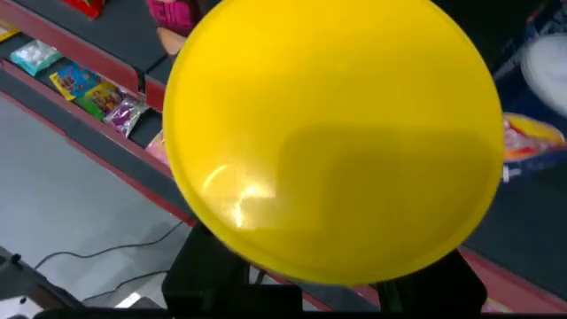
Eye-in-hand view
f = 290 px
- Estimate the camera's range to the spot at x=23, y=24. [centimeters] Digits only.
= 51
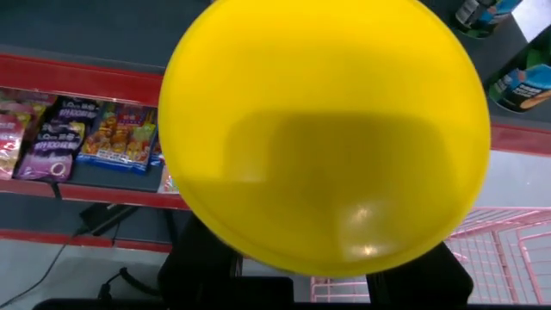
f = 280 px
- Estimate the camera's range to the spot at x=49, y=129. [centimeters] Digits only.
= 72
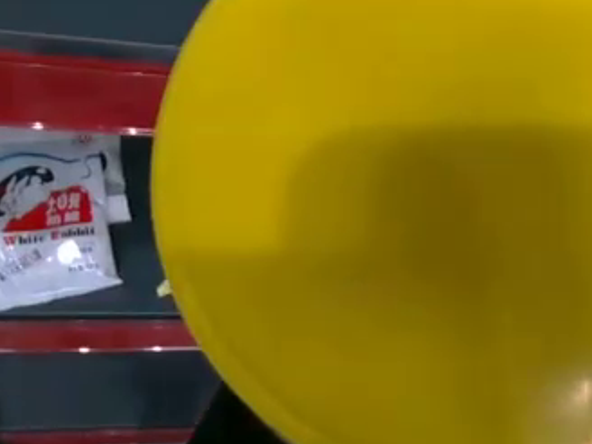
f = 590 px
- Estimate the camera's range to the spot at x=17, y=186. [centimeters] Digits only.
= 71
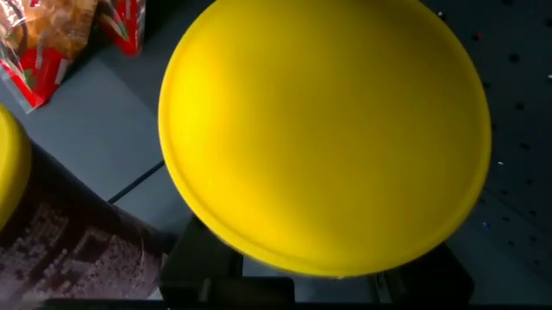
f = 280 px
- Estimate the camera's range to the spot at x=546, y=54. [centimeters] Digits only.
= 17
